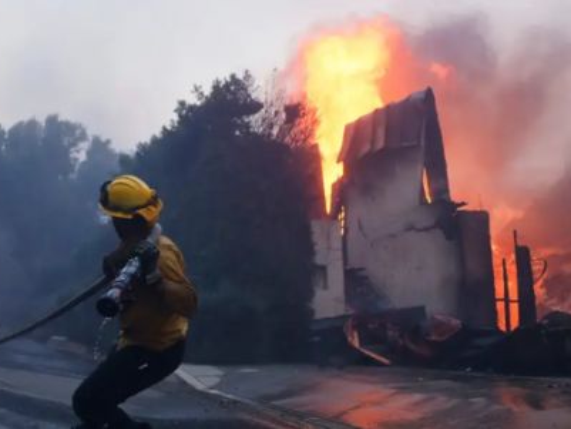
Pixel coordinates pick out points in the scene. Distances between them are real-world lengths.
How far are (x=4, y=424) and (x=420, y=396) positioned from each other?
4436mm

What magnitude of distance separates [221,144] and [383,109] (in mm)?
4236

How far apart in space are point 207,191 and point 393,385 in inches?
404

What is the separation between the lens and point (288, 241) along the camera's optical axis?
18.4 m

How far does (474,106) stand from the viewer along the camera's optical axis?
29773 mm

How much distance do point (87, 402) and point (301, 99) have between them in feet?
62.2

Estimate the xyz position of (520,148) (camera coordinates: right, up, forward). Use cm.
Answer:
(949, 265, 3104)

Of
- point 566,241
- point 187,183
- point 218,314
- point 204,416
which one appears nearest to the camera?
point 204,416

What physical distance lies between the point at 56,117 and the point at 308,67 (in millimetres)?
34007

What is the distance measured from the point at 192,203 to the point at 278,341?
5384 mm

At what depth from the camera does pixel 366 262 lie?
64.0 feet

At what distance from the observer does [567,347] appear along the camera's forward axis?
10711mm

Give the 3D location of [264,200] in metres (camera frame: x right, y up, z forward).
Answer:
(-0.51, 0.34, 18.55)

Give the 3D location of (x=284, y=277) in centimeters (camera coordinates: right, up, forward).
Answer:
(-3, -144, 1769)

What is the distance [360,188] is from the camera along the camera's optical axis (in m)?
19.9

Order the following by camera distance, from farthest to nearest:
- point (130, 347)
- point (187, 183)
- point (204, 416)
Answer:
point (187, 183), point (204, 416), point (130, 347)

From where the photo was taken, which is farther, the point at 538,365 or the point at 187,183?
the point at 187,183

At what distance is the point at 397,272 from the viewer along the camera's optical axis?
1903 cm

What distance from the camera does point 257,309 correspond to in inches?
653

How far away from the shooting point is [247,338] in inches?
650

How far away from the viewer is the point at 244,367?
14.1 meters

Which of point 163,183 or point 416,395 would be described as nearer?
point 416,395

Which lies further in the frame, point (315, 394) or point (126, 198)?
point (315, 394)
